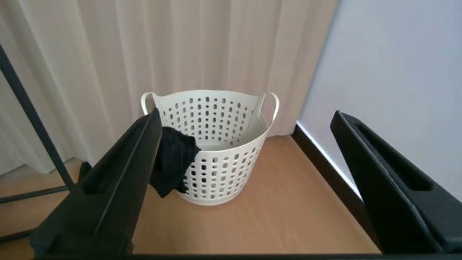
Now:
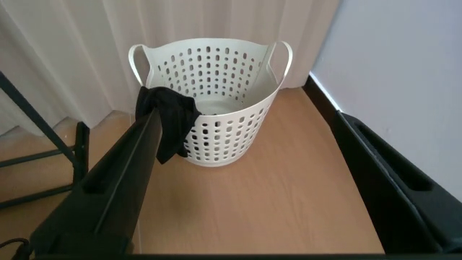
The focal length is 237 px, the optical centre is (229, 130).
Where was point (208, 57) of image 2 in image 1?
[207, 106]
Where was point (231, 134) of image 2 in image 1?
[226, 171]
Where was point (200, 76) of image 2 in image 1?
[199, 122]
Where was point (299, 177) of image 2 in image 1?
[292, 217]
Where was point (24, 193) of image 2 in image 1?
[20, 230]
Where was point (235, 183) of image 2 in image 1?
[230, 221]
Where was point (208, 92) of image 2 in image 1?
[206, 137]
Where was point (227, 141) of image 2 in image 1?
[222, 178]
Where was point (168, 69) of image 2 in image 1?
[172, 115]
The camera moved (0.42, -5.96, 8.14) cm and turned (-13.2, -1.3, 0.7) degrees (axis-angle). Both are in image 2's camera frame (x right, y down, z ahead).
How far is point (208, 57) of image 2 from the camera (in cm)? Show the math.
In image 1: (207, 106)
Lens distortion: small
Without the rotation = (207, 106) rotated by (13.2, 1.3, -0.7) degrees = (211, 49)
Disparity in y = 49 - 57 = -8 px, too small to triangulate
Estimated depth: about 89.6 cm
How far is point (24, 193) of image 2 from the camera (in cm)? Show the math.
In image 1: (20, 230)
Lens distortion: small
Without the rotation = (20, 230) rotated by (13.2, 1.3, -0.7) degrees = (43, 171)
Disparity in y = 171 - 193 = -22 px
Pixels from centre = 171 - 130 = 41 px
Depth = (focal length * move down - pixels from centre * move ahead) / disparity = (237 * (-5.96) - 41 * 8.14) / (-22) = (-1412.52 - 333.74) / (-22) = -1746.26 / (-22) = 79.4 cm
